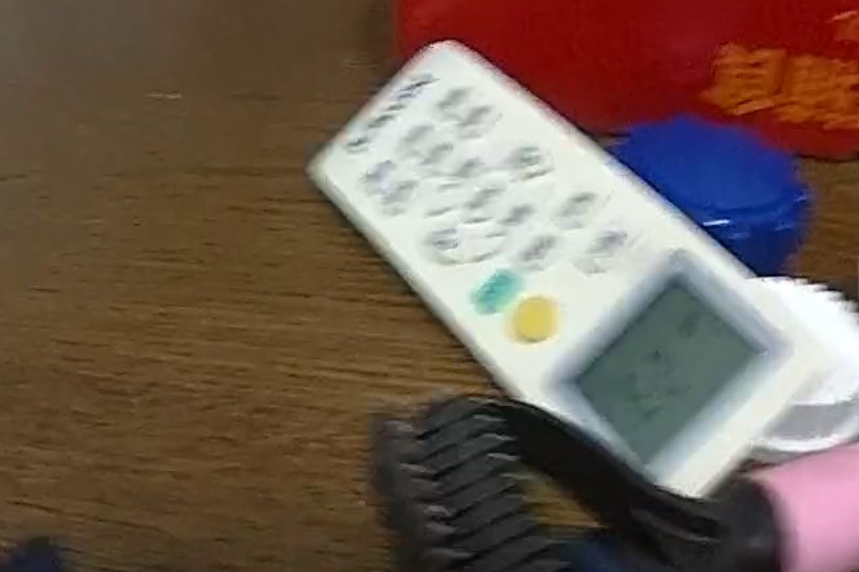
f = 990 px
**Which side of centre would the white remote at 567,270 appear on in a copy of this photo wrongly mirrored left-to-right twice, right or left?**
right

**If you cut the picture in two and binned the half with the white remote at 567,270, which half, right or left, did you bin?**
right

